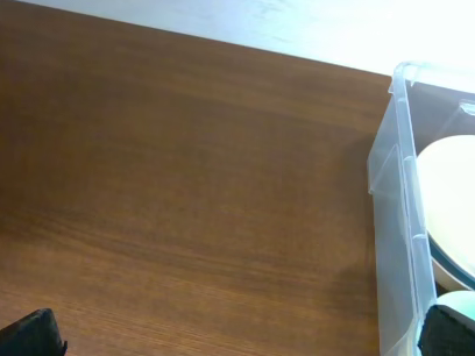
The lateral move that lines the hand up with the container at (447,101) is 24 cm to the right.
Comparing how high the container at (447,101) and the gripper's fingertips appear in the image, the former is higher.
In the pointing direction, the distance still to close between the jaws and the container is 37 cm.
